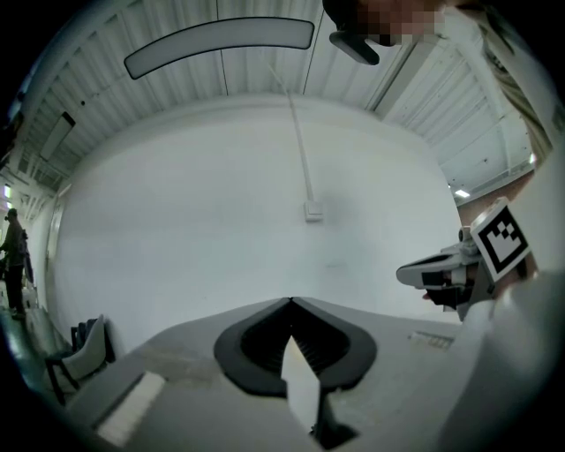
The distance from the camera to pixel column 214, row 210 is 0.584m.
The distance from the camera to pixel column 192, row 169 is 0.624m.
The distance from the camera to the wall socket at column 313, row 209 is 0.585m.
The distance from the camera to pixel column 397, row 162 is 0.807m.
